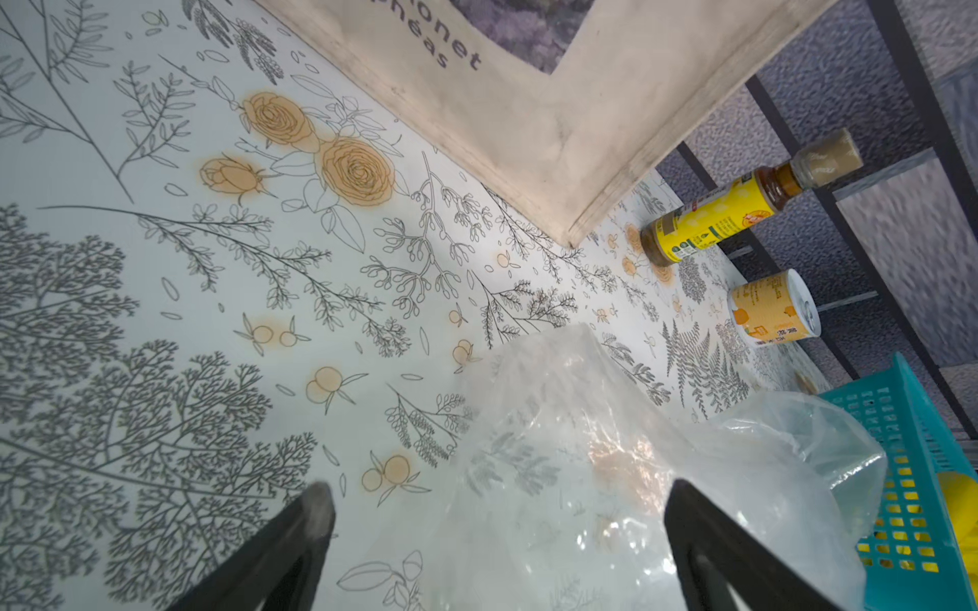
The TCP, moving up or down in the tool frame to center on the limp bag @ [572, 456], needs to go 9 centimeters down.
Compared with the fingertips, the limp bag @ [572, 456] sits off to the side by 5 centimeters to the right.
